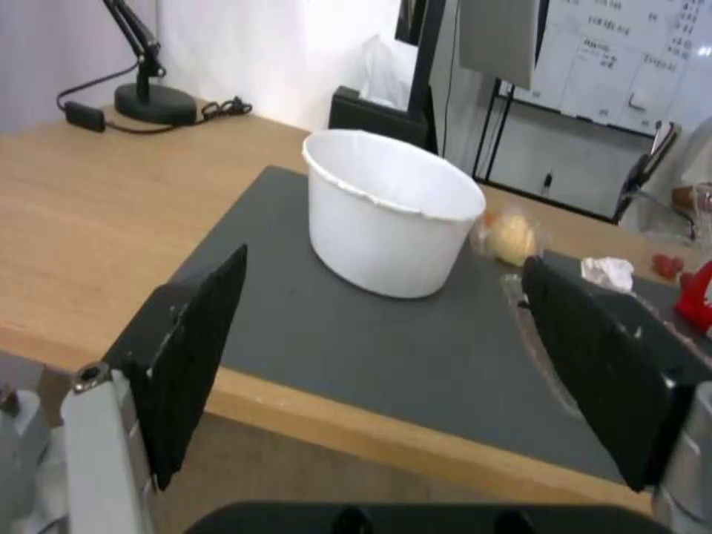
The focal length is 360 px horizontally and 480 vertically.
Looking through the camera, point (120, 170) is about 50.9cm away.
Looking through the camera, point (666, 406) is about 7.3cm away.
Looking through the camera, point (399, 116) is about 74.7cm away.
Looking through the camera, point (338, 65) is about 83.9cm away.
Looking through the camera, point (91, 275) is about 33.8cm away.
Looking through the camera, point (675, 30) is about 296.5cm away.
